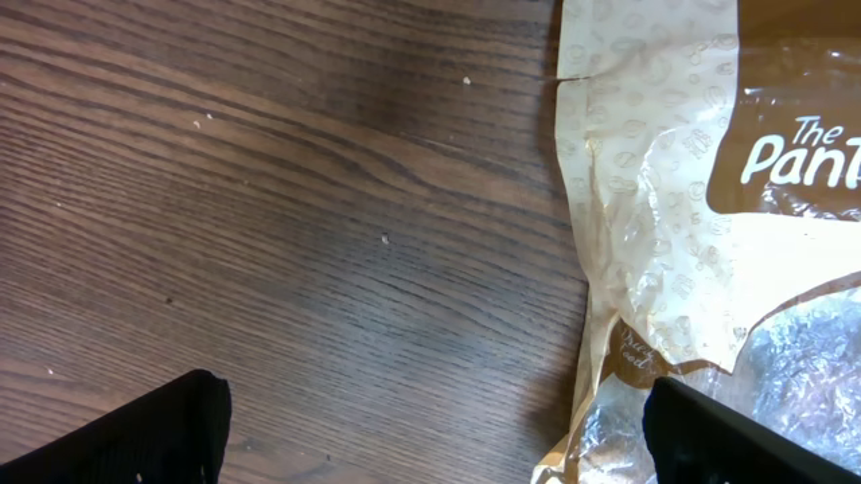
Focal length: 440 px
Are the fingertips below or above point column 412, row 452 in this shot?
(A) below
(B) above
B
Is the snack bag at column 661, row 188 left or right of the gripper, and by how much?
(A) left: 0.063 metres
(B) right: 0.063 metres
B
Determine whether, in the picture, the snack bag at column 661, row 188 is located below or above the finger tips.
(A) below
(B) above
B
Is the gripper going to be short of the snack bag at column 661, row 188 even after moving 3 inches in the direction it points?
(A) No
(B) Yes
A
